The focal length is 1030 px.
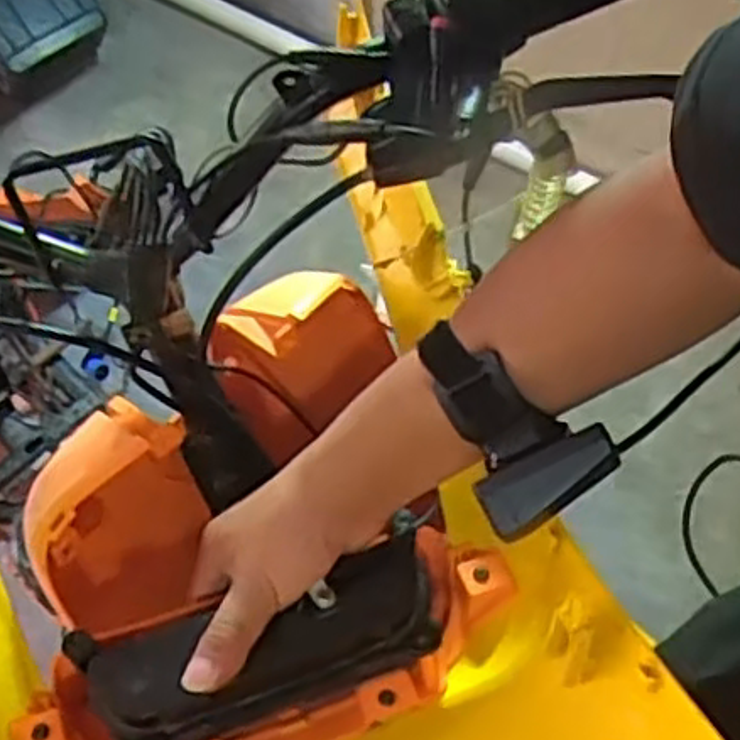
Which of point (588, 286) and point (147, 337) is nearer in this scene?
point (588, 286)

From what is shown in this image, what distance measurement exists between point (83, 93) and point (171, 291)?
1.396m

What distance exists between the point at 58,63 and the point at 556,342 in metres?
1.498

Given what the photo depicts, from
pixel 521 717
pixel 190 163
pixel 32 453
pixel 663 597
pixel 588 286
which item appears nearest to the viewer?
pixel 588 286

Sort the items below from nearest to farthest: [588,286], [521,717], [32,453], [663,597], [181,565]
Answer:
[588,286] → [521,717] → [181,565] → [32,453] → [663,597]

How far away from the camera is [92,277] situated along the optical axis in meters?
0.541

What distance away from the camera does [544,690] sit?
0.517m

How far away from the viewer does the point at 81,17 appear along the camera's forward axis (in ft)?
5.685

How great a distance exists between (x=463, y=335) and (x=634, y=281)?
0.086 metres

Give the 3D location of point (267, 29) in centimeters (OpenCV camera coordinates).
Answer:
(-18.5, -61.4, 186.7)

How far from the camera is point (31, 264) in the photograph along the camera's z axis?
0.536 metres

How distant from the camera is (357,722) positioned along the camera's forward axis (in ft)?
1.814

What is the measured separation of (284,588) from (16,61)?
1.433 metres

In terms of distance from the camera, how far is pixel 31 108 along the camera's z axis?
179.5 cm

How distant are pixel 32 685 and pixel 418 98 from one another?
14.53 inches

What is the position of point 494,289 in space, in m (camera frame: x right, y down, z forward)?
(0.058, -0.038, 0.486)

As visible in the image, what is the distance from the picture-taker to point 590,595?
0.491 m

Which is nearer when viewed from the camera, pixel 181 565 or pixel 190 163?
pixel 181 565

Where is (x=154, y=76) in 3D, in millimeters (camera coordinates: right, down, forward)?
(-385, -524, 1847)

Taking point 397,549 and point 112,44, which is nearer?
point 397,549

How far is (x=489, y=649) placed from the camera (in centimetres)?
55.9

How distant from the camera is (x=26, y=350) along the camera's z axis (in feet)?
4.301

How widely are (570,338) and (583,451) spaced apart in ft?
0.186
